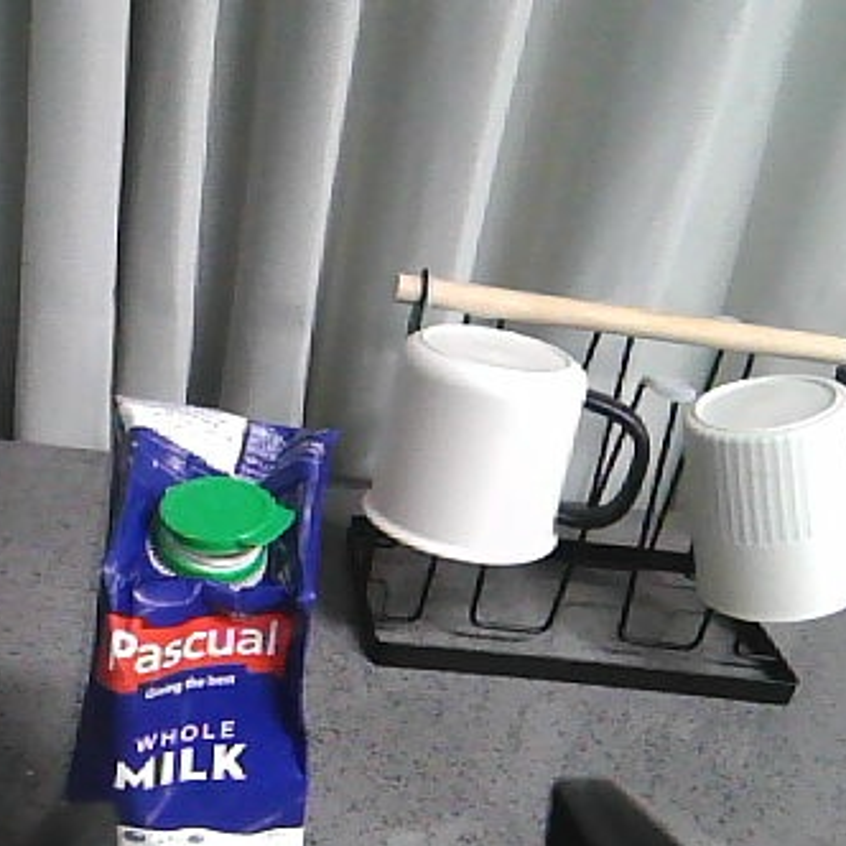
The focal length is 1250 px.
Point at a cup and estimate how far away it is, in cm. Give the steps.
Position in the image: (770, 470)
Edges: (799, 377), (811, 618)
Size in the image = √((811 − 799)² + (618 − 377)²) = 241 px
Real size ≈ 11.6 cm
Depth = focal length × real size / size in the image = 1250 × 11.6 / 241 = 60.2 cm
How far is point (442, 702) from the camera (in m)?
0.605
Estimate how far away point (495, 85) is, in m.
0.710
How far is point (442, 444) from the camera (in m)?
0.556
